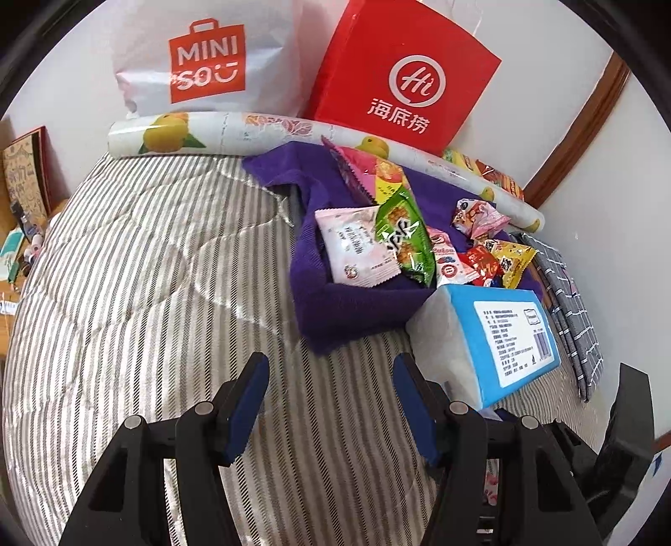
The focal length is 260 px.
point 528,245 camera distance (millimeters) = 374
point 382,423 camera depth (millimeters) = 156
point 531,350 camera distance (millimeters) = 160
point 524,414 camera depth (millimeters) = 196
camera-nearest of point 188,115 and point 444,345 = point 444,345
